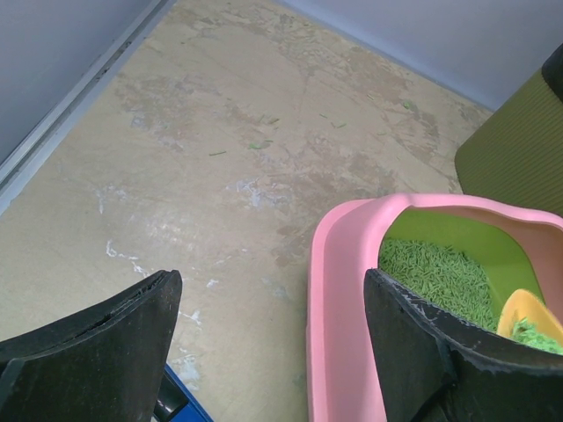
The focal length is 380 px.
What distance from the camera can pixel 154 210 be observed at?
41.5cm

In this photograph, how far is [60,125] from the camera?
440 mm

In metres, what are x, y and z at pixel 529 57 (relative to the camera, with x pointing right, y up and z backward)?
(0.394, 0.244, -0.587)

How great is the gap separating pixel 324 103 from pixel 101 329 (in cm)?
50.7

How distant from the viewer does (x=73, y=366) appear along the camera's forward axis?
74 millimetres

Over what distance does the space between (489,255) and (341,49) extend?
38.4 centimetres

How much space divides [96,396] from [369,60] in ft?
2.08

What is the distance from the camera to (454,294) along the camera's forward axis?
1.427 feet

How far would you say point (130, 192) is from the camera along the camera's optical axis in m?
0.42

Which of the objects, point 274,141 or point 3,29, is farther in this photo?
point 274,141

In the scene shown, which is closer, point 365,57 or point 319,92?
point 319,92

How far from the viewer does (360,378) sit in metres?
0.27

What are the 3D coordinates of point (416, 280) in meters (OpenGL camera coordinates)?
(0.154, -0.079, -0.425)

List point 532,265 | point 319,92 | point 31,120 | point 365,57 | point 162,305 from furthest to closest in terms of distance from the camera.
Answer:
point 365,57
point 319,92
point 31,120
point 532,265
point 162,305

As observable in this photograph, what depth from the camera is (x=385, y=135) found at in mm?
553

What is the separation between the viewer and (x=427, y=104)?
0.61 m

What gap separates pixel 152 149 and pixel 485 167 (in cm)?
43.3

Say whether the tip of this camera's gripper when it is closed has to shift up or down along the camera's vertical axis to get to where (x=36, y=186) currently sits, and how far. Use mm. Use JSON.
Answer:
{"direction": "up", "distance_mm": 51}

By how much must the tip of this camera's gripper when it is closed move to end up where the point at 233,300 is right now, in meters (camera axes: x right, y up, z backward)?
(-0.046, -0.067, -0.248)

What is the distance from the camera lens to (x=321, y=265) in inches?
13.66

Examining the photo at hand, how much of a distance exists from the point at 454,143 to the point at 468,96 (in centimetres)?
12.6

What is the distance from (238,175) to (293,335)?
19.6cm

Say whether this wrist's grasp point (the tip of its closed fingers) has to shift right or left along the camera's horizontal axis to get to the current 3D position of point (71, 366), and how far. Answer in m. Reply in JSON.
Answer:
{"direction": "left", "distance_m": 0.036}

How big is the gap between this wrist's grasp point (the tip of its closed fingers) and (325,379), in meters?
0.20

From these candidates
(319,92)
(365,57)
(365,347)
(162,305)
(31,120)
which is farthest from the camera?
(365,57)

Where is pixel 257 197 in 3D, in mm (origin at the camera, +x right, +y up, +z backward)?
(-29, 16, -454)

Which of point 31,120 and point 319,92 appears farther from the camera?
point 319,92
